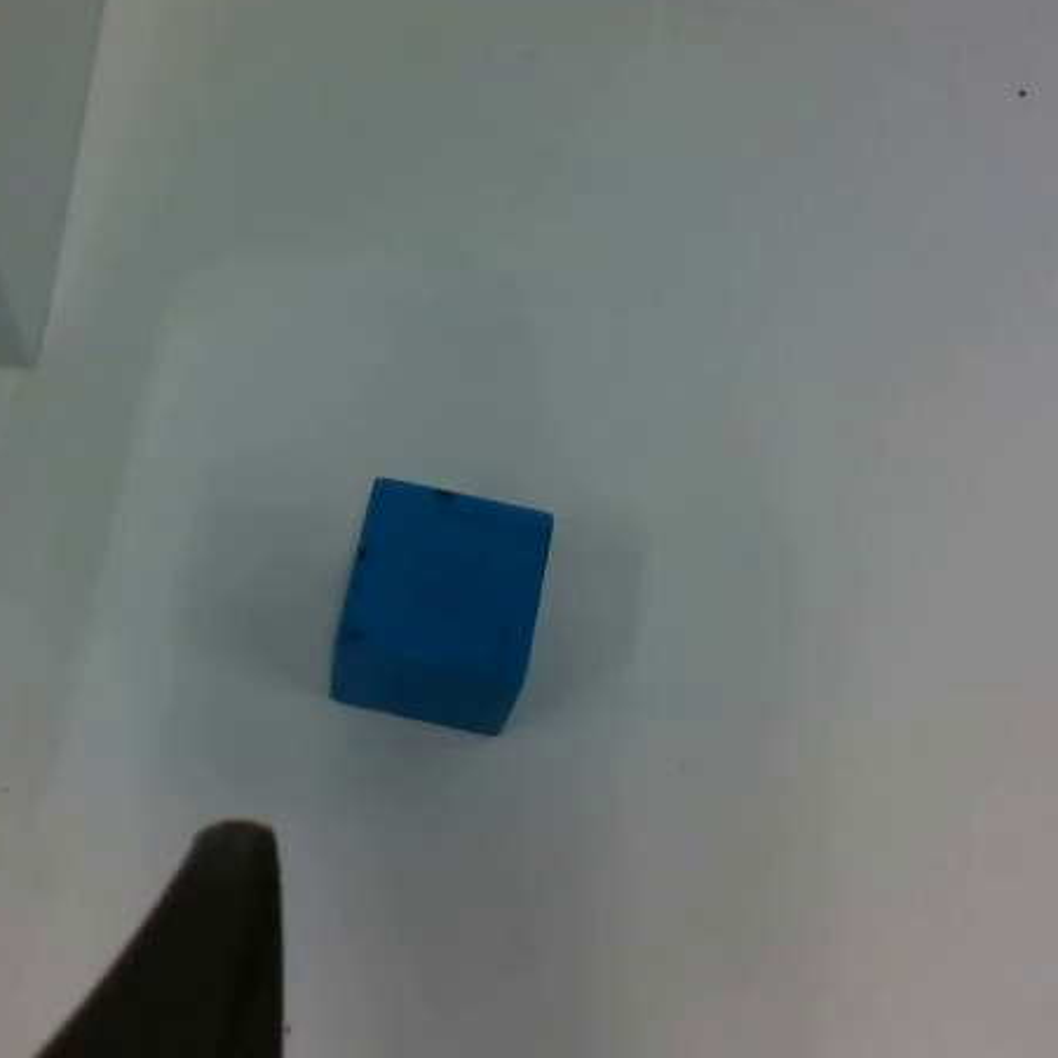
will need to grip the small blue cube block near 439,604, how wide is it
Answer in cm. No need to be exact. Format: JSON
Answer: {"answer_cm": 5}
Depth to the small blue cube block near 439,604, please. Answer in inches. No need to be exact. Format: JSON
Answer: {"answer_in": 15}
